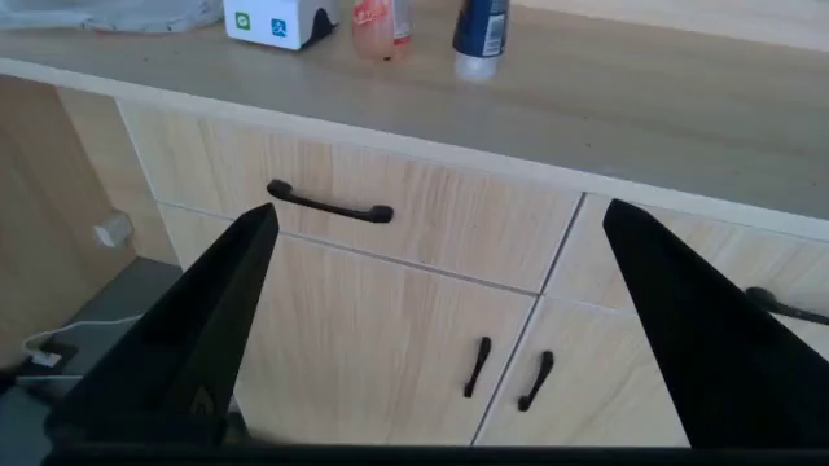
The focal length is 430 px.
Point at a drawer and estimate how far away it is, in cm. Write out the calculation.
Location: (476, 227)
Edge pixels: (140, 154), (559, 242)
Apparent span = √((559 − 140)² + (242 − 154)²) = 428 px
True span ≈ 44.6 cm
Distance = focal length × true span ÷ apparent span = 430 × 44.6 ÷ 428 = 44.8 cm
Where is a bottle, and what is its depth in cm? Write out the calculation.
Location: (479, 40)
Edge pixels: (453, 37), (505, 42)
Apparent span = √((505 − 453)² + (42 − 37)²) = 52 px
True span ≈ 5.4 cm
Distance = focal length × true span ÷ apparent span = 430 × 5.4 ÷ 52 = 44.7 cm
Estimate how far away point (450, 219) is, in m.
0.411
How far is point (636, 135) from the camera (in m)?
0.408
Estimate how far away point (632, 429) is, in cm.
59.4
